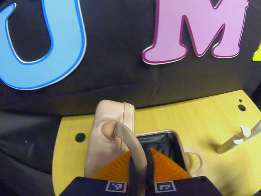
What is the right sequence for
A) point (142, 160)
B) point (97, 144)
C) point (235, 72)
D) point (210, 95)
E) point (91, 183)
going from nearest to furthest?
1. point (91, 183)
2. point (142, 160)
3. point (97, 144)
4. point (235, 72)
5. point (210, 95)

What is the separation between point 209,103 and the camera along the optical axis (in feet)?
1.69

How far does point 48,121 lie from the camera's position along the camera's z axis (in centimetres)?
52.8

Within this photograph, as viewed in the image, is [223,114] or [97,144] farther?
[223,114]

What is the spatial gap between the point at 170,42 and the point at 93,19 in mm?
182

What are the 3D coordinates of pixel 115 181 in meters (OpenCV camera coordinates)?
(-0.015, 0.074, 0.074)

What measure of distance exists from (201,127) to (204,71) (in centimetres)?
25.7

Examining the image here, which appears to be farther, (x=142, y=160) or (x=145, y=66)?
(x=145, y=66)

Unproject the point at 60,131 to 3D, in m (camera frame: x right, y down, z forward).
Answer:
(-0.328, 0.169, 0.476)

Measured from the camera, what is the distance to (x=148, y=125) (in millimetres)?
473

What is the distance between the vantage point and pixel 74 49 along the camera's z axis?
22.7 centimetres

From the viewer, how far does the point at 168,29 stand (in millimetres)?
220

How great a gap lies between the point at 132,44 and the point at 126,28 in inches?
1.87

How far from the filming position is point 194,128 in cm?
43.3

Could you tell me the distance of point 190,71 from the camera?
1.149 ft

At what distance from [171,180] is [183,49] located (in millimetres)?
314

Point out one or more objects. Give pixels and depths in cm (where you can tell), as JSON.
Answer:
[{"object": "suitcase", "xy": [107, 135]}, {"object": "yellow wooden table", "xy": [203, 120], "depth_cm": 45.3}, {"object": "white pump bottle", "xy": [233, 140], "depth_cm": 25.6}, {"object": "pale squeeze tube", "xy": [257, 127]}]

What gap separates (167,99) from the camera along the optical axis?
0.49 metres
